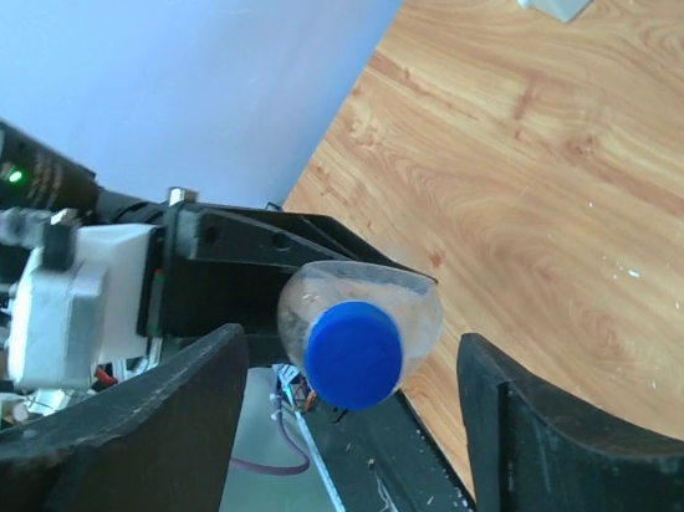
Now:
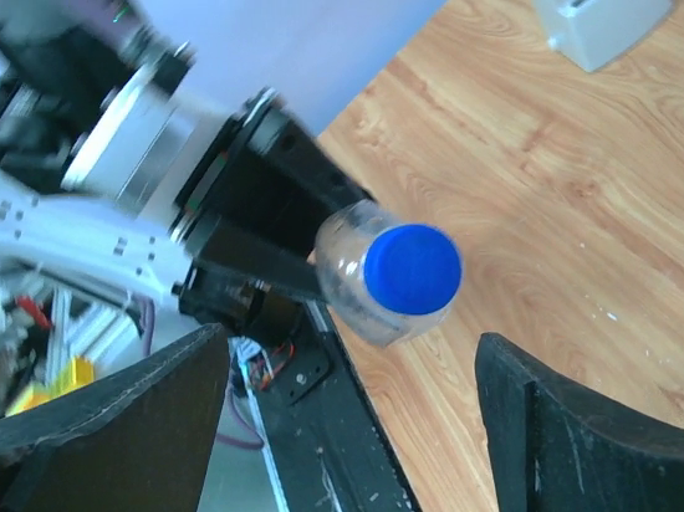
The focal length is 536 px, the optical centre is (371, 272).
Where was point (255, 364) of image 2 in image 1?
[297, 386]
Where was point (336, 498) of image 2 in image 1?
[394, 507]
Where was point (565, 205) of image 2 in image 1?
[566, 166]
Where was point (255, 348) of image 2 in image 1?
[294, 371]
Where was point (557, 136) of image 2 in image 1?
[546, 95]
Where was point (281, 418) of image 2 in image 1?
[330, 435]
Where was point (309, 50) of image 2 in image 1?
[288, 66]
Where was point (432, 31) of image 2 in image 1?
[404, 17]
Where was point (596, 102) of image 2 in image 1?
[578, 51]
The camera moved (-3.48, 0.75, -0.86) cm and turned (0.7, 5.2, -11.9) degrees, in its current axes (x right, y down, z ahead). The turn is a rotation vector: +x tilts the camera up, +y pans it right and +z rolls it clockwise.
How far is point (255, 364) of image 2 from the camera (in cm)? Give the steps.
Match in image 1: (297, 386)
Lens distortion: small
Corrected for the turn = (297, 386) rotated by (-0.7, -5.2, 11.9) degrees = (223, 372)
Disparity in x = 223 - 255 = -32 px
Pixels from centre = 223 - 371 = -148 px
Depth = (focal length × move right - pixels from centre × move ahead) / disparity = (536 × (-3.48) - (-148) × (-0.86)) / (-32) = (-1865.28 - 127.28) / (-32) = -1992.56 / (-32) = 62.3 cm
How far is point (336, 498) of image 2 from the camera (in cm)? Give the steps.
Match in image 1: (394, 507)
Lens distortion: small
Corrected for the turn = (394, 507) rotated by (-0.7, -5.2, 11.9) degrees = (296, 510)
Disparity in x = 296 - 336 = -40 px
Pixels from centre = 296 - 371 = -75 px
Depth = (focal length × move right - pixels from centre × move ahead) / disparity = (536 × (-3.48) - (-75) × (-0.86)) / (-40) = (-1865.28 - 64.5) / (-40) = -1929.78 / (-40) = 48.2 cm
